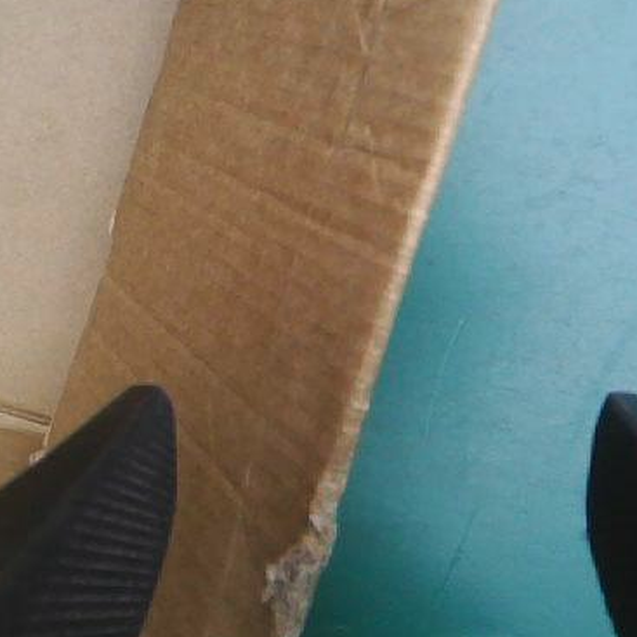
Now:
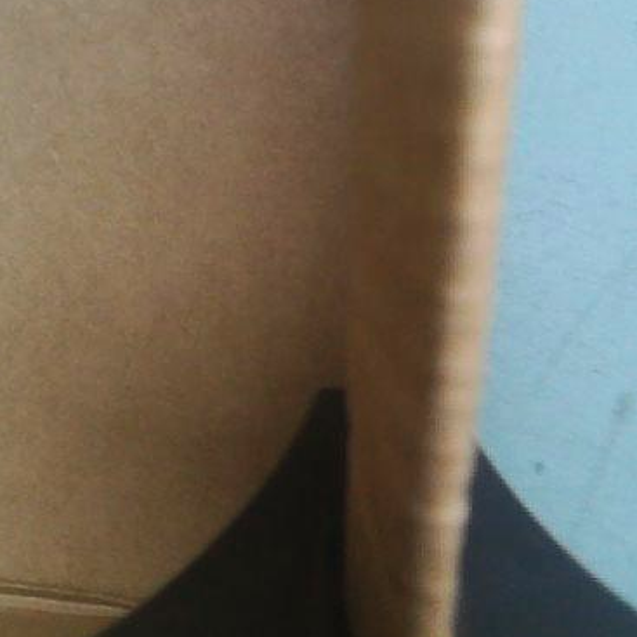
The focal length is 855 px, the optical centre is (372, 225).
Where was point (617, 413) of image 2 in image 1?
out of view
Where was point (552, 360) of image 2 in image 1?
[584, 390]
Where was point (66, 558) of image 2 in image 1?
out of view
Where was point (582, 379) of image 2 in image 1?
hidden
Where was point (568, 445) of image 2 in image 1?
hidden
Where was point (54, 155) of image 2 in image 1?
out of view
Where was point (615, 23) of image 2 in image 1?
out of view
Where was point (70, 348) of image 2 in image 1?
out of view
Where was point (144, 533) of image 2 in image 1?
out of view
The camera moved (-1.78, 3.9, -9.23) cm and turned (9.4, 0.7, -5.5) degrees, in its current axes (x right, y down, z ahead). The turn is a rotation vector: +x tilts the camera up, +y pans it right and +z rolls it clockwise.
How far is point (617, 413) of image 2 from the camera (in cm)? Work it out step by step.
Match in image 1: out of view, so can't triangulate
Depth: about 31.8 cm
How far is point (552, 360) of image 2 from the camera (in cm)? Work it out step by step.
Match in image 1: (584, 390)
Lens distortion: small
Corrected for the turn = (584, 390) rotated by (-9.4, -0.7, 5.5) degrees = (559, 561)
Parallax in y = 561 - 360 = 201 px
Pixels from centre = 561 - 225 = 336 px
Depth = (focal length * move down - pixels from centre * move ahead) / parallax = (855 * 3.9 - 336 * (-9.23)) / 201 = (3334.5 - (-3101.28)) / 201 = 6435.78 / 201 = 32.0 cm
